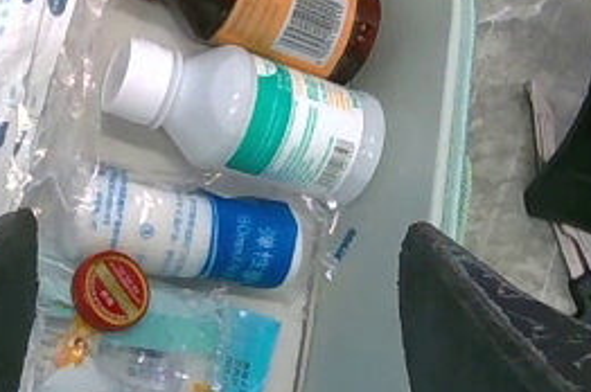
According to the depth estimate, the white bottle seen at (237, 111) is 12.1 inches from the camera.
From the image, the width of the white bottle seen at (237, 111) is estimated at 1.6 inches.
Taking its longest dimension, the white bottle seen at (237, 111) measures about 4.0 inches.
